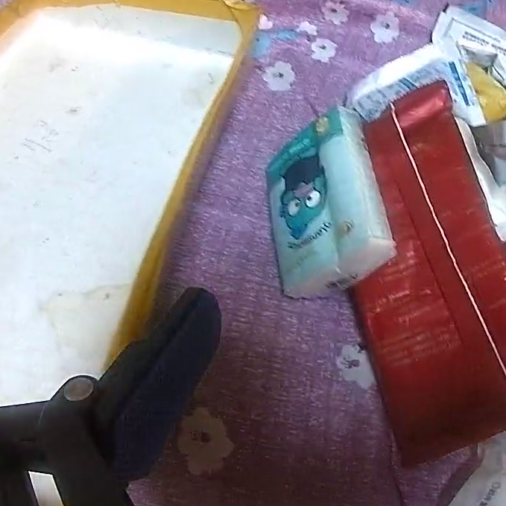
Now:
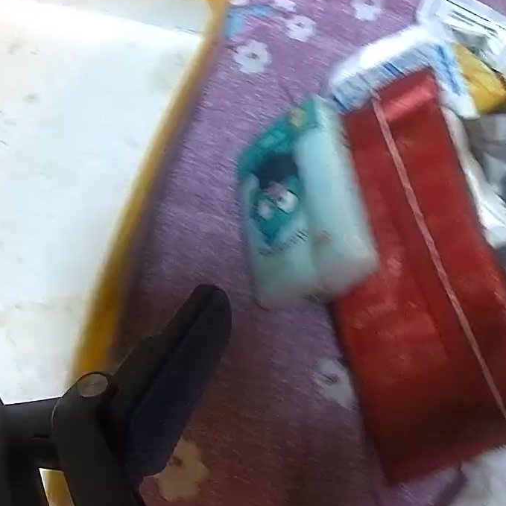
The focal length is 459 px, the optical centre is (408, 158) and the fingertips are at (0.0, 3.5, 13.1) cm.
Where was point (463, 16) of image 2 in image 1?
[475, 37]
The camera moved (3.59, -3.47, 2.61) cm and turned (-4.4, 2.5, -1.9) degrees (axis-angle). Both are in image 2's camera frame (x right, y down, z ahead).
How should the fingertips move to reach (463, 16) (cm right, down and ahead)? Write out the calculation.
Same point in image 1: (475, 37)
Lens distortion: too large to triangulate
Depth by eye ≈ 33.9 cm
Right of the camera ≈ 4.3 cm
Down from the camera ≈ -10.9 cm
Offset = (right, down, depth) - fingertips = (4.3, -10.9, 33.9) - (0.0, 3.5, 13.1) = (4.3, -14.4, 20.8) cm
Would the fingertips close on that exact spot? no
